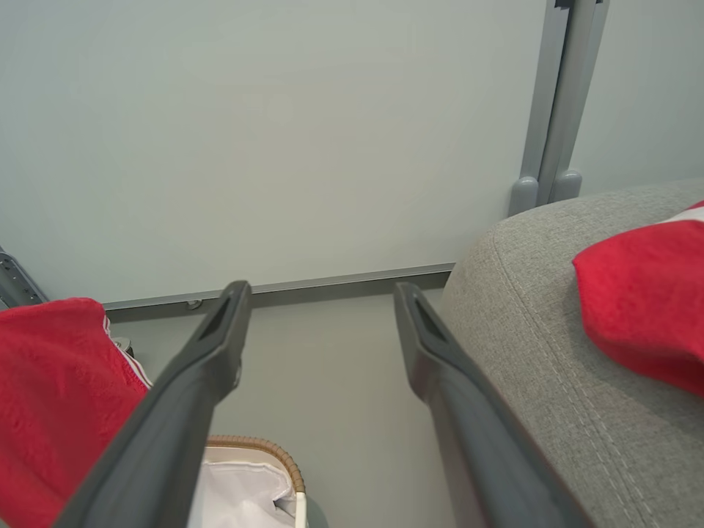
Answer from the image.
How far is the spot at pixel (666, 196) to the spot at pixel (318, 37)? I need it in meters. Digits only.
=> 0.403
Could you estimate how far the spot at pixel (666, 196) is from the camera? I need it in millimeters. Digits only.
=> 306
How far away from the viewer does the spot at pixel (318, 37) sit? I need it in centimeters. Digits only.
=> 45.1
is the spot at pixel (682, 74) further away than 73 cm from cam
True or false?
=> False
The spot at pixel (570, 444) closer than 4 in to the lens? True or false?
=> False
